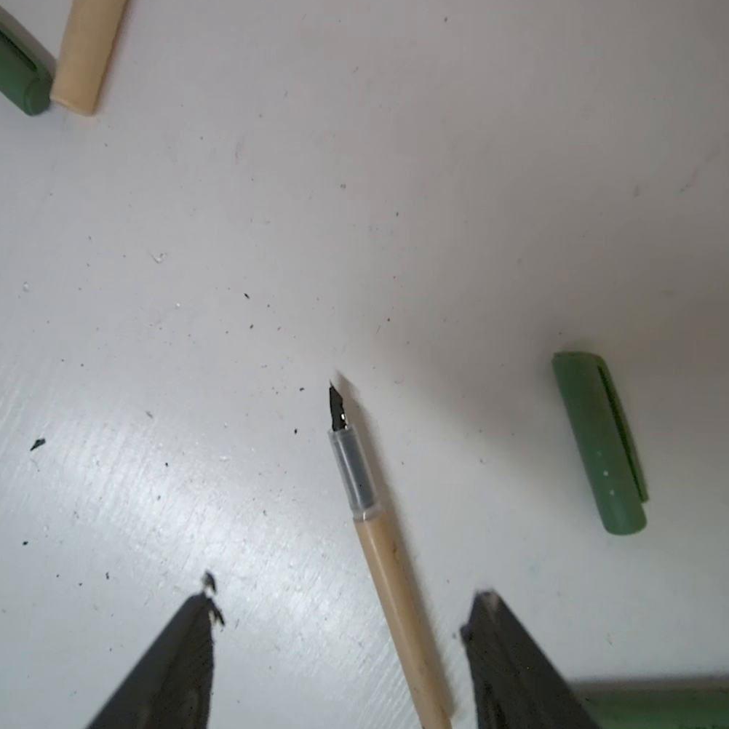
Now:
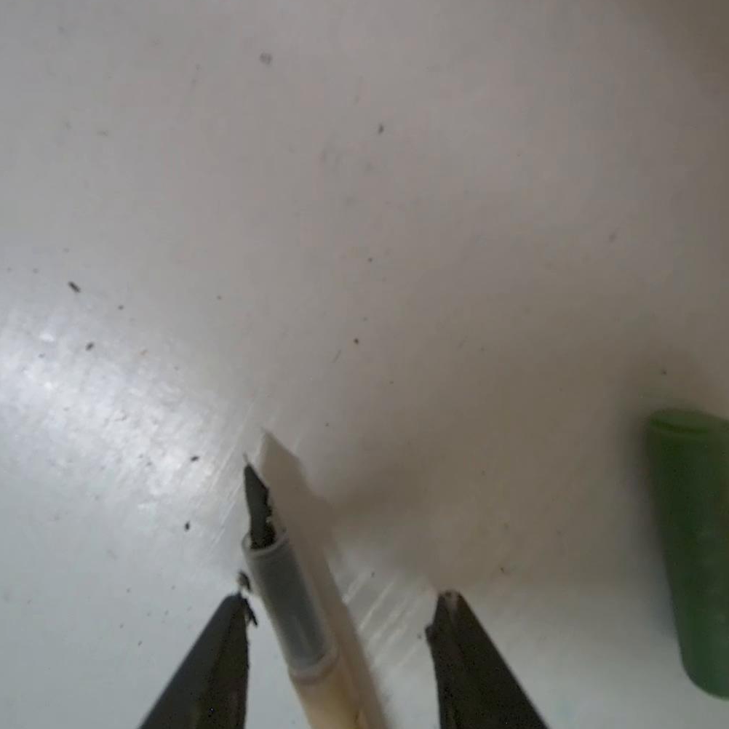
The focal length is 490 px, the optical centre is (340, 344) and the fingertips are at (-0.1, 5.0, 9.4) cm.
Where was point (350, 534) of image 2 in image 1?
[388, 436]
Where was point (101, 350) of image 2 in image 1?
[257, 328]
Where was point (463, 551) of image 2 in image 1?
[456, 447]
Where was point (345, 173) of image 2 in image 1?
[380, 236]
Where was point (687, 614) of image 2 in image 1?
[596, 484]
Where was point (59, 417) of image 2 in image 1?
[232, 366]
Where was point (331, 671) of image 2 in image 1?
[376, 517]
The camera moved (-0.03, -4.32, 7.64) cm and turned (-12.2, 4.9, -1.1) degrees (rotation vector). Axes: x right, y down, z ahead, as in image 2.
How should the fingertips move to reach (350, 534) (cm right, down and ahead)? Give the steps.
Match in image 1: (388, 436)
Lens distortion: small
With the camera's turn undone = (388, 436) rotated by (12.2, -4.9, 1.1) degrees = (345, 331)
Disparity in y = 331 - 534 = -203 px
Pixels from centre = 331 - 344 = -13 px
Depth = (focal length * move down - pixels from centre * move ahead) / disparity = (490 * (-4.32) - (-13) * 7.64) / (-203) = (-2116.8 - (-99.32)) / (-203) = -2017.48 / (-203) = 9.9 cm
Right of the camera ~ 0.2 cm
Down from the camera ~ 3.6 cm
Offset = (right, down, depth) - fingertips = (0.2, 3.6, 9.9) - (-0.1, 5.0, 9.4) = (0.3, -1.4, 0.5) cm
Would closing now pinch that exact spot? maybe
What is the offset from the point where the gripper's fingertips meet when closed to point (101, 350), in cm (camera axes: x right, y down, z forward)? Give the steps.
Match in image 1: (257, 328)
Lens distortion: small
With the camera's turn undone = (257, 328) rotated by (12.2, -4.9, 1.1) degrees = (211, 218)
Disparity in y = 218 - 350 = -132 px
Pixels from centre = 218 - 344 = -126 px
Depth = (focal length * move down - pixels from centre * move ahead) / disparity = (490 * (-4.32) - (-126) * 7.64) / (-132) = (-2116.8 - (-962.64)) / (-132) = -1154.16 / (-132) = 8.7 cm
Right of the camera = (x - centre x) * depth / focal length = (101 - 340) * 8.7 / 490 = -4.2 cm
Down from the camera = (y - centre y) * depth / focal length = (350 - 344) * 8.7 / 490 = 0.1 cm
Offset = (right, down, depth) - fingertips = (-4.2, 0.1, 8.7) - (-0.1, 5.0, 9.4) = (-4.1, -4.9, -0.7) cm
Would closing now pinch that exact spot? no
